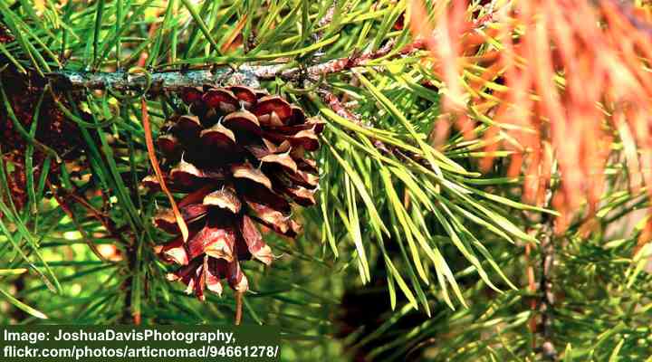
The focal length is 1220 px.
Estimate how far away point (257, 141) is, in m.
0.302
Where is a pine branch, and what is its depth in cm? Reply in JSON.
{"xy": [217, 72], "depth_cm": 30.7}
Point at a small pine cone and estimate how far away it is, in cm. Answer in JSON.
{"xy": [232, 181], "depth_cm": 30.5}
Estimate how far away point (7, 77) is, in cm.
31.7
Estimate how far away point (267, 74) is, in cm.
30.8
